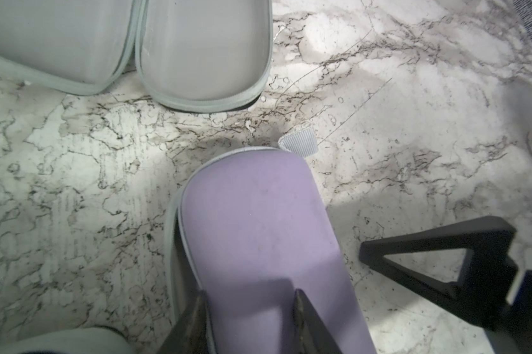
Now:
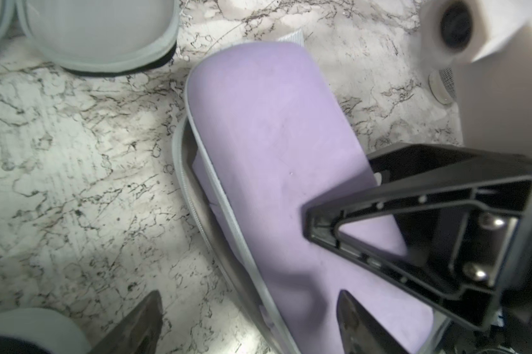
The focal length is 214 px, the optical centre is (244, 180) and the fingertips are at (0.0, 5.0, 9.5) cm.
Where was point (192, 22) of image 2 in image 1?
[273, 64]
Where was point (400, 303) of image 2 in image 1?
out of view
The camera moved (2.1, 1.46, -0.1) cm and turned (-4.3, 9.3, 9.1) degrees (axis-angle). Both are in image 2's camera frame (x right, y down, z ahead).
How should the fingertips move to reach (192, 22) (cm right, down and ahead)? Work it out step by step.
Match in image 1: (273, 64)
Lens distortion: small
Corrected for the turn = (273, 64) rotated by (4.3, -9.3, -9.1) degrees = (218, 42)
Shift in x = 218 - 192 = 26 px
Pixels from centre = 218 - 244 = -26 px
Depth = (focal length * move right - pixels from centre * move ahead) / shift = (214 * 2.1 - (-26) * (-0.1)) / 26 = (449.4 - 2.6) / 26 = 446.8 / 26 = 17.2 cm
Right of the camera: about -4.2 cm
Down from the camera: about -11.9 cm
Offset = (right, down, depth) - fingertips = (-4.2, -11.9, 17.2) - (0.0, 5.0, 9.5) = (-4.2, -16.9, 7.7) cm
If I closed now, would that point be between the fingertips? no
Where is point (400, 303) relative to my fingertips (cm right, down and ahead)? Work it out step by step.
Match in image 1: out of view, so can't triangulate
Estimated depth: about 10.5 cm
Right of the camera: about 7.7 cm
Down from the camera: about 5.7 cm
Offset = (right, down, depth) - fingertips = (7.7, 5.7, 10.5) - (0.0, 5.0, 9.5) = (7.7, 0.7, 1.0) cm
If I closed now, would that point be between the fingertips? no
